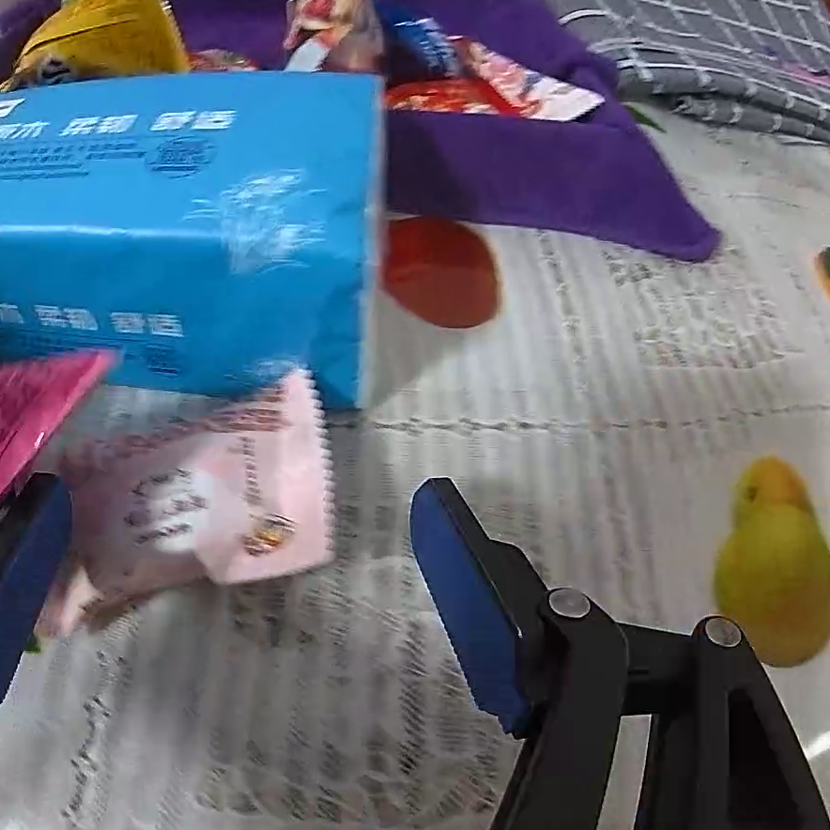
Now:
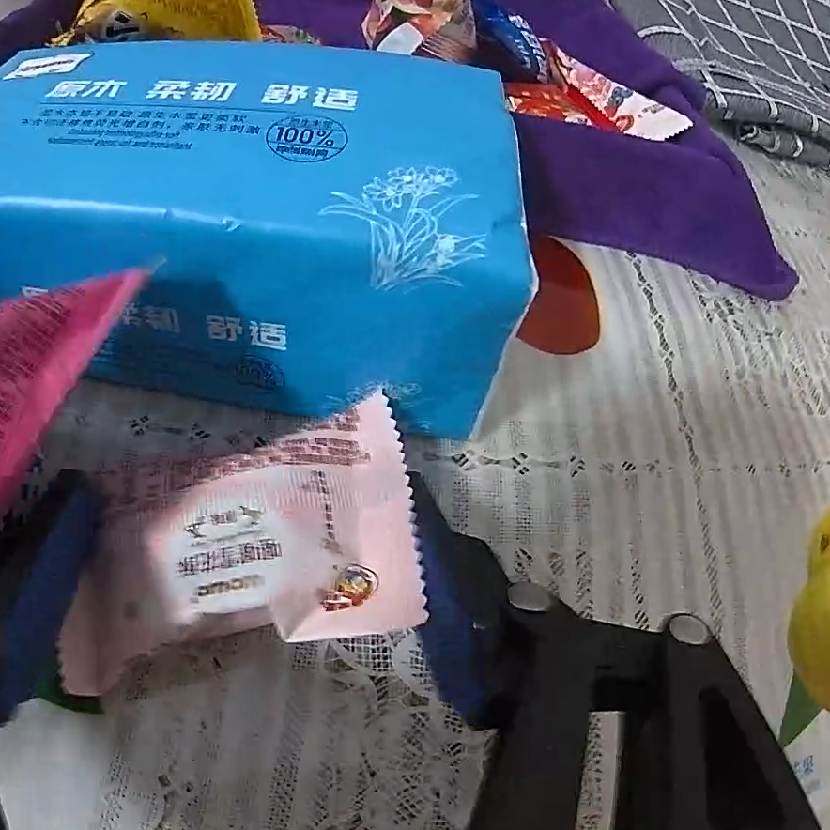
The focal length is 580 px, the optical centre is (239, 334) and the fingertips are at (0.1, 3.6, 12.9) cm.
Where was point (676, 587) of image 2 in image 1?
[578, 538]
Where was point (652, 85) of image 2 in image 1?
[564, 69]
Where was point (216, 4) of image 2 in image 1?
[142, 39]
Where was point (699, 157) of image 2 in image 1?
[602, 132]
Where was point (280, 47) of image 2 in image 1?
[185, 77]
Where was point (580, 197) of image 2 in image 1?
[482, 182]
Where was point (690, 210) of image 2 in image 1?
[597, 184]
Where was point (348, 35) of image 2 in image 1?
[275, 53]
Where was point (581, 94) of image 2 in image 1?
[490, 85]
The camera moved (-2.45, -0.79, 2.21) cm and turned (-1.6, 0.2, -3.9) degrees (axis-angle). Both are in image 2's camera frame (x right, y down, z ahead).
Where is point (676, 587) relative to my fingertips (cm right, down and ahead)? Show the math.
Match in image 1: (578, 538)
Lens distortion: too large to triangulate
Estimated depth ≈ 9.8 cm
Right of the camera ≈ 10.4 cm
Down from the camera ≈ 6.0 cm
Offset = (right, down, depth) − fingertips = (10.4, 6.0, 9.8) − (0.1, 3.6, 12.9) = (10.3, 2.4, -3.1) cm
Between the fingers? no
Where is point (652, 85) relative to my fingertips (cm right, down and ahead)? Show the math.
Match in image 1: (564, 69)
Lens distortion: too large to triangulate
Estimated depth ≈ 18.8 cm
Right of the camera ≈ 18.1 cm
Down from the camera ≈ -10.9 cm
Offset = (right, down, depth) − fingertips = (18.1, -10.9, 18.8) − (0.1, 3.6, 12.9) = (18.0, -14.5, 5.9) cm
Between the fingers? no
